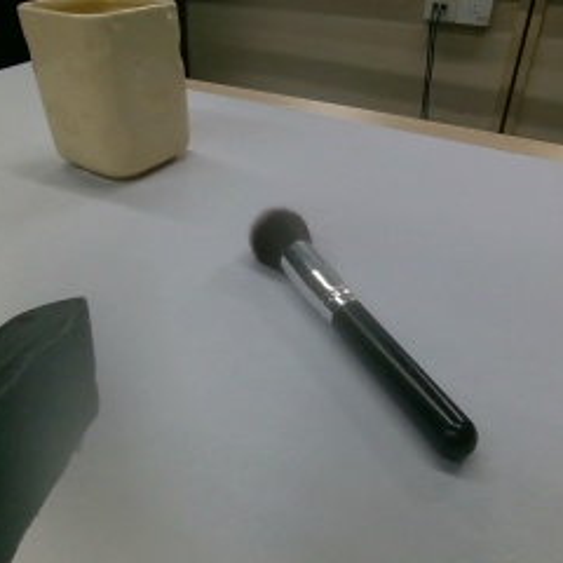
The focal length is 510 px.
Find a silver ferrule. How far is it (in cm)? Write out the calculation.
Position in the image: (310, 275)
Edge pixels: (299, 292), (328, 268)
Size in the image = sqrt((328 - 299)^2 + (292 - 268)^2) = 38 px
Actual size: about 1.8 cm
Depth = focal length * actual size / size in the image = 510 * 1.8 / 38 = 24.2 cm
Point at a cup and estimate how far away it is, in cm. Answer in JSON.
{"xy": [99, 41], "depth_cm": 30.5}
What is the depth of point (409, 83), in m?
1.456
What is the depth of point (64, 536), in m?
0.158
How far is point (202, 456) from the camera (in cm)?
18.2
